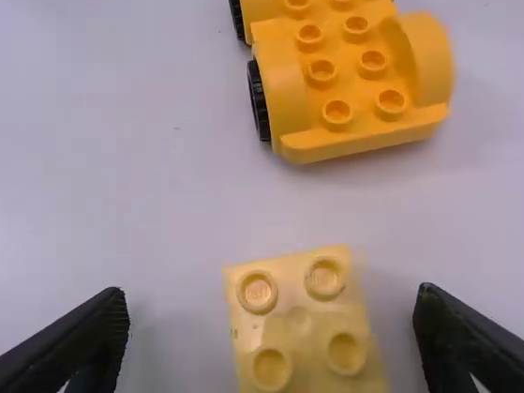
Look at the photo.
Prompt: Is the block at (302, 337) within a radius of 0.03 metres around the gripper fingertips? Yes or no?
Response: yes

